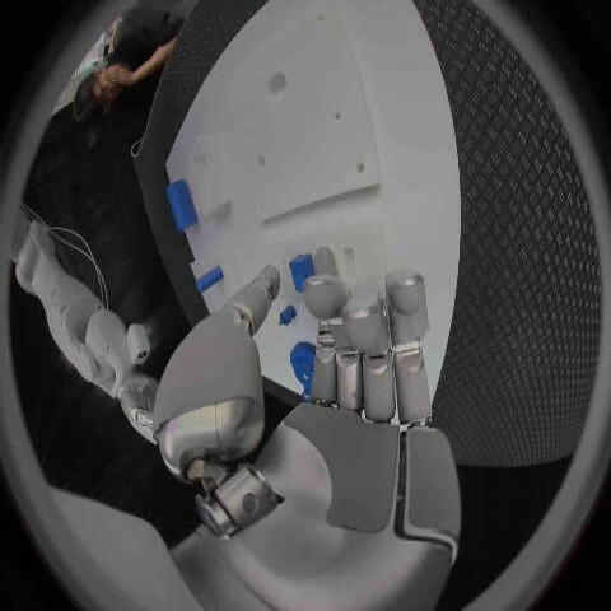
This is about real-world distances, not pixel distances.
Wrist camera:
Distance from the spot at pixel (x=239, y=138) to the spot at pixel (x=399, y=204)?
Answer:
approximately 14.7 centimetres
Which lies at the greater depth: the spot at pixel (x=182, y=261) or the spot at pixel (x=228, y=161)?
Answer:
the spot at pixel (x=182, y=261)
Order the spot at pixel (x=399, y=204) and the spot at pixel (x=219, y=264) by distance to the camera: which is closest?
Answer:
the spot at pixel (x=399, y=204)
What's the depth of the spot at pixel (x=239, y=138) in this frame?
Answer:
approximately 12.6 centimetres
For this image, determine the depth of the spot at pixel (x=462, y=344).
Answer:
approximately 10.8 centimetres
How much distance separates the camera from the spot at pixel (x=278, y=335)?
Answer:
approximately 23.5 centimetres
